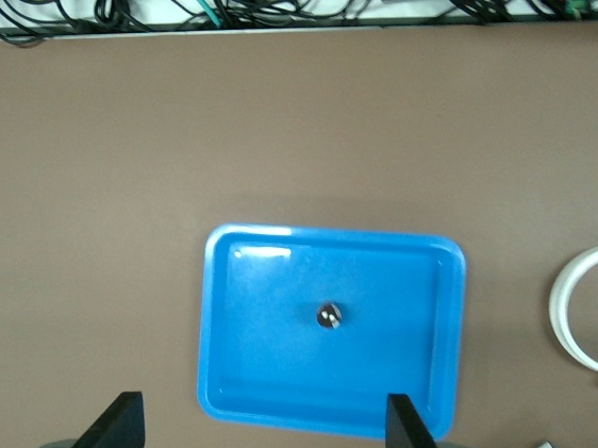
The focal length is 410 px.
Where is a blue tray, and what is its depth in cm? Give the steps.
Position in the image: (277, 367)
Edges: (201, 324), (458, 340)
Size in pixels = √((458 − 201)² + (340 − 324)²) = 257 px
True size ≈ 33.5 cm
Depth = focal length × true size ÷ size in pixels = 410 × 33.5 ÷ 257 = 53.4 cm
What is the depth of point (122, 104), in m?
0.585
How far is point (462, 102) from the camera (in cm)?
53.9
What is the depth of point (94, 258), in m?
0.594
